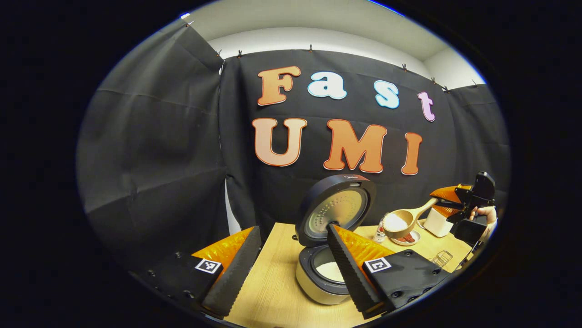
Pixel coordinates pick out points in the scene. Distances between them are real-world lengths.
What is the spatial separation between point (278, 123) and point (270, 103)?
0.531 feet

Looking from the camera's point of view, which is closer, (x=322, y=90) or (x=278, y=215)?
(x=322, y=90)

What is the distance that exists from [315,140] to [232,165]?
573 mm

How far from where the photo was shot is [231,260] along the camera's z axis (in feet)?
0.258

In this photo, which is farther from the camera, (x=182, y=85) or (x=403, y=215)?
(x=182, y=85)

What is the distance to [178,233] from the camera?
45.2cm

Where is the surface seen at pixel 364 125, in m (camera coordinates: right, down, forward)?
(0.427, -0.261, 0.736)

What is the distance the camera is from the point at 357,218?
40.2 cm

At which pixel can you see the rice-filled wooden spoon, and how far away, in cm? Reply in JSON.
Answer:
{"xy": [402, 221], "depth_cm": 22.1}

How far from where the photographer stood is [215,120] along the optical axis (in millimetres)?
838

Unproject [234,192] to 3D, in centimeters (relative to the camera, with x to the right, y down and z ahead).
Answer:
(-39.5, 21.1, 96.2)

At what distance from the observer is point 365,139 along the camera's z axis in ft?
2.436

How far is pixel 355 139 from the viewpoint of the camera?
0.751m

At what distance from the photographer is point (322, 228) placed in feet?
1.234

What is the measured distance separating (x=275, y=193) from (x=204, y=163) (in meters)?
0.491

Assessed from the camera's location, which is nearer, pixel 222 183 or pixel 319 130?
pixel 319 130

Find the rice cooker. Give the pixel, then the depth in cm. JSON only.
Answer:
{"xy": [328, 255], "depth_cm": 37.0}

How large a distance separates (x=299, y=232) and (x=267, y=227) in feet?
2.576

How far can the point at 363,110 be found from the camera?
730mm
